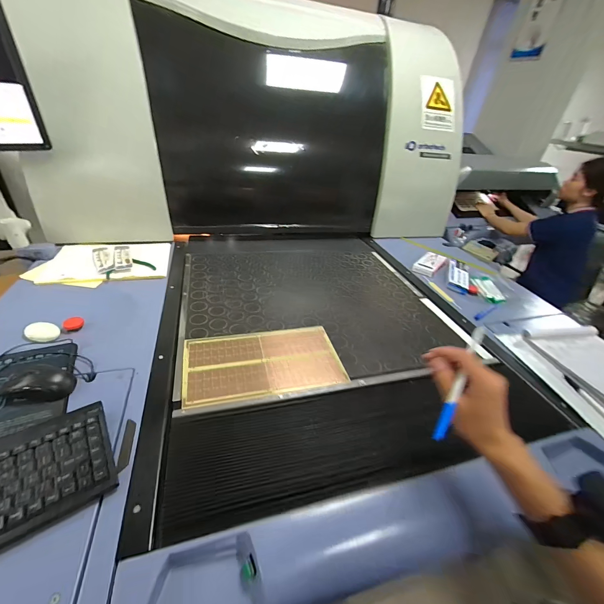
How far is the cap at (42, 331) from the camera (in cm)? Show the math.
Opposite edges: (22, 332), (61, 332)
Actual size: about 8.5 cm
Apparent size = 61 - 22 = 39 px
Focal length: about 290 px
Depth = focal length * actual size / apparent size = 290 * 8.5 / 39 = 63.2 cm
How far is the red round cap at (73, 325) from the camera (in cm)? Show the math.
Opposite edges: (61, 326), (84, 324)
Actual size: about 5.4 cm
Apparent size = sqrt((84 - 61)^2 + (326 - 324)^2) = 23 px
Depth = focal length * actual size / apparent size = 290 * 5.4 / 23 = 68.1 cm
